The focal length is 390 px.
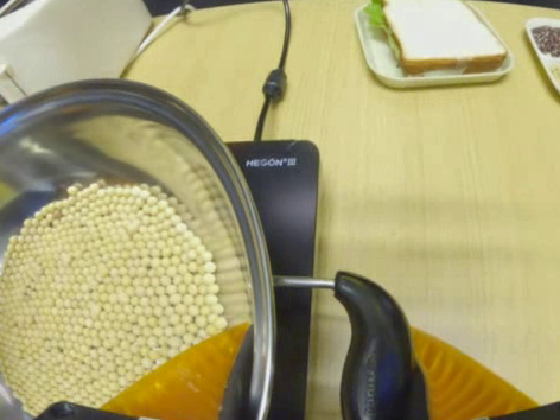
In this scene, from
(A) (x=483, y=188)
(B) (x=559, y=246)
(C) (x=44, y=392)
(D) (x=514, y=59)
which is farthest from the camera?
(D) (x=514, y=59)

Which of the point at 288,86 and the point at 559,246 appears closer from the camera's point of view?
the point at 559,246

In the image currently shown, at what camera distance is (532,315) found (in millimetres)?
218

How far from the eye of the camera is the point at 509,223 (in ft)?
0.836

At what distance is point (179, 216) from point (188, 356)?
116 mm

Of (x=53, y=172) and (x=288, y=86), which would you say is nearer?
(x=53, y=172)

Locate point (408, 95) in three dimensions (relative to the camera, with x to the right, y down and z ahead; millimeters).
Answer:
(122, -123, 334)

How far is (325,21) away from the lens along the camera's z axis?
0.414 meters

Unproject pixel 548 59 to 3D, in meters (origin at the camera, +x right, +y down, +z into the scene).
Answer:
(0.279, -0.175, 0.298)

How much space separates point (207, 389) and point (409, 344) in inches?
2.62

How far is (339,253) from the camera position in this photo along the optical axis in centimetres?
27.6

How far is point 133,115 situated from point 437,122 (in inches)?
9.99

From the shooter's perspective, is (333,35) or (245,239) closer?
(245,239)

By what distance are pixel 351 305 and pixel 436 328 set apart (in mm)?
143

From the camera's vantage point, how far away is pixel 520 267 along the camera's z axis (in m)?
0.237

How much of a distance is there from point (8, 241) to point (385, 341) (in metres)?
0.274

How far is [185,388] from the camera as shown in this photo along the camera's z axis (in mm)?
99

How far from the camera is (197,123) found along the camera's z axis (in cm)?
15.8

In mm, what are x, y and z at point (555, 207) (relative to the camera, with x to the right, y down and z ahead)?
(220, 2, 250)

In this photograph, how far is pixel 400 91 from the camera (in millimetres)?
338

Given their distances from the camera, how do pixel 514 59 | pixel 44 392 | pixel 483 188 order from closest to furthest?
1. pixel 44 392
2. pixel 483 188
3. pixel 514 59

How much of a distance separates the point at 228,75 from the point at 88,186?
8.84 inches

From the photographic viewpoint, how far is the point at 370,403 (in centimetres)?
10.0
